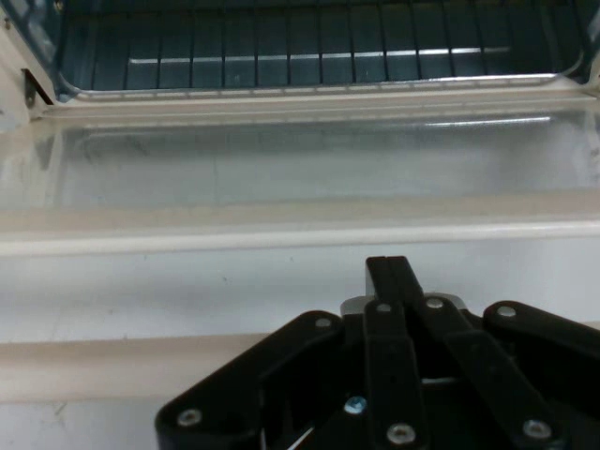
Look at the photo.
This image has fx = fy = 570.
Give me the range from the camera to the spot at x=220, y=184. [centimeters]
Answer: 39.7 cm
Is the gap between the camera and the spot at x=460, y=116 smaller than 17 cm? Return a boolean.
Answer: False
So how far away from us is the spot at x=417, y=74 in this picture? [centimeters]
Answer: 42.1 cm
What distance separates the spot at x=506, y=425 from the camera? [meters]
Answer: 0.094 m
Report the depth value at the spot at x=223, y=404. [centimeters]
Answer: 11.1 cm
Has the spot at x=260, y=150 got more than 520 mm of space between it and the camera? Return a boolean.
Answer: False
